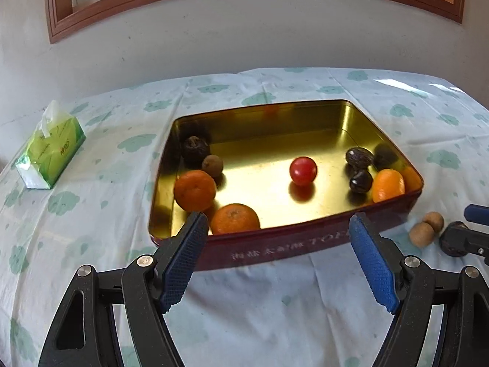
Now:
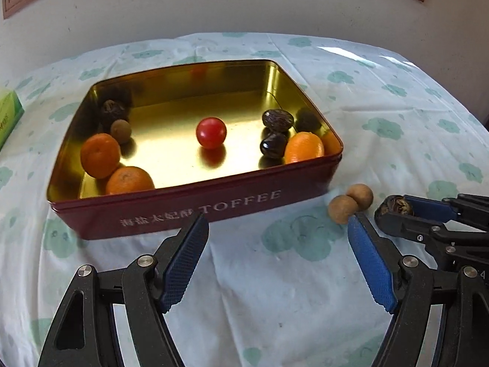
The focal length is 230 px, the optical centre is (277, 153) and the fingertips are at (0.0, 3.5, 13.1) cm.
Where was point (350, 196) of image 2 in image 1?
[427, 223]
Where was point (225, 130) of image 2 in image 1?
[316, 168]
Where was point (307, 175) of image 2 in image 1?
[394, 208]
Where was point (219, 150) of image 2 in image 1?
[309, 186]
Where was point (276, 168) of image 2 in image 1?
[373, 204]
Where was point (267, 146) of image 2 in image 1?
[356, 182]
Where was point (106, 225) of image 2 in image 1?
[214, 259]
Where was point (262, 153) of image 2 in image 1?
[350, 188]
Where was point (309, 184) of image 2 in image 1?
[394, 215]
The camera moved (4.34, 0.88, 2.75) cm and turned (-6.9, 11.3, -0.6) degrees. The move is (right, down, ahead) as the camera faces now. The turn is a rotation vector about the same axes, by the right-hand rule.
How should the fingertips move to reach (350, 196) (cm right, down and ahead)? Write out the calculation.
Match in image 1: (427, 223)
Lens distortion: too large to triangulate
Estimated depth ≈ 17.7 cm
Right of the camera ≈ 5.8 cm
Down from the camera ≈ 3.5 cm
From the fingertips = (right, down, depth) - fingertips = (5.8, 3.5, 17.7) - (0.0, 3.5, 13.1) = (5.8, 0.0, 4.6) cm
Between the fingers? no
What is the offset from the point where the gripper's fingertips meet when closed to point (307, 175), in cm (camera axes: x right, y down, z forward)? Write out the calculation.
Match in image 1: (394, 208)
Lens distortion: too large to triangulate
Estimated depth ≈ 16.6 cm
Right of the camera = (x - centre x) * depth / focal length = (307 - 277) * 16.6 / 230 = 2.2 cm
Down from the camera = (y - centre y) * depth / focal length = (175 - 153) * 16.6 / 230 = 1.6 cm
From the fingertips = (right, down, depth) - fingertips = (2.2, 1.6, 16.6) - (0.0, 3.5, 13.1) = (2.2, -1.9, 3.5) cm
Between the fingers? no
